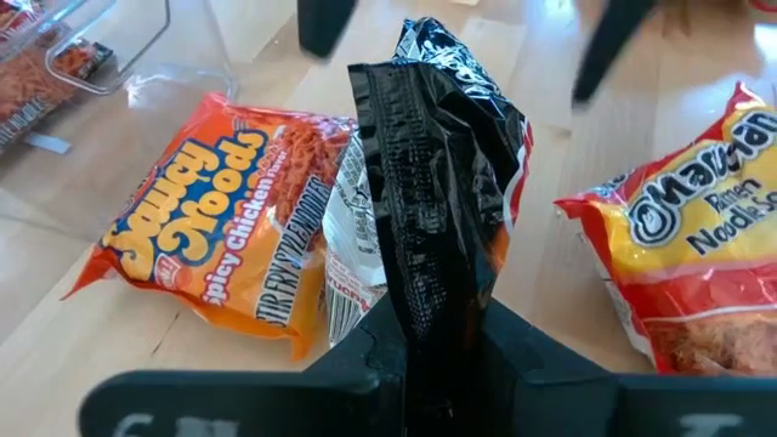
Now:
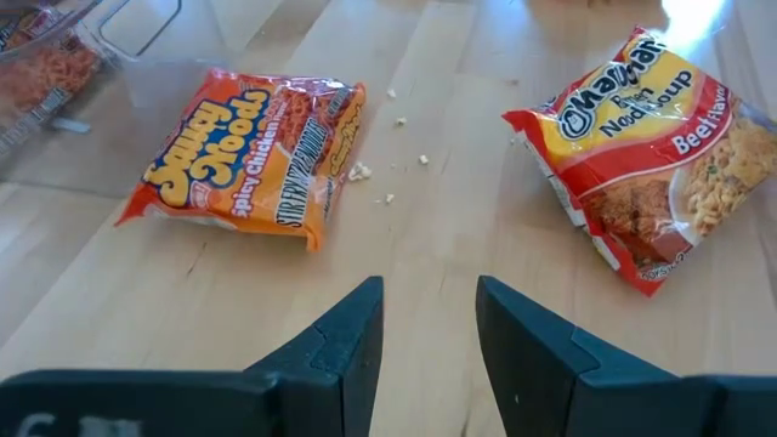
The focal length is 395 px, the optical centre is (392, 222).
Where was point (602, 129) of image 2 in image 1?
[691, 240]
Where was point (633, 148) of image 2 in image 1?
[732, 274]
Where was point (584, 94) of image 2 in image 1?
[666, 181]
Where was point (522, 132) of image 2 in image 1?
[577, 221]
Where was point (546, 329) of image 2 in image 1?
on the gripper
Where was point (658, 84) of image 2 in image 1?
[769, 176]
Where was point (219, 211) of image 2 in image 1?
[188, 295]
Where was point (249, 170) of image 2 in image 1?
[230, 243]
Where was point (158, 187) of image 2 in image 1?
[119, 254]
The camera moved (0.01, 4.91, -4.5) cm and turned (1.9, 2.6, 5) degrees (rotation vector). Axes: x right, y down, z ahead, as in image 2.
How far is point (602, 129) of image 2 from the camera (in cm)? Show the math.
Same point in image 1: (691, 240)
Lens distortion: small
With the camera's turn undone = (691, 240) rotated by (-1.9, -2.6, -5) degrees = (665, 228)
Shift in y = 228 - 129 = 99 px
Pixels from centre = 228 - 222 = 6 px
Depth = (focal length * move down - pixels from centre * move ahead) / shift = (395 * 4.91 - 6 * (-4.5)) / 99 = (1939.45 - (-27)) / 99 = 1966.45 / 99 = 19.9 cm
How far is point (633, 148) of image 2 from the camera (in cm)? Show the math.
Same point in image 1: (732, 274)
Lens distortion: small
With the camera's turn undone = (732, 274) rotated by (-1.9, -2.6, -5) degrees = (707, 257)
Shift in y = 257 - 148 = 109 px
Pixels from centre = 257 - 222 = 35 px
Depth = (focal length * move down - pixels from centre * move ahead) / shift = (395 * 4.91 - 35 * (-4.5)) / 109 = (1939.45 - (-157.5)) / 109 = 2096.95 / 109 = 19.2 cm
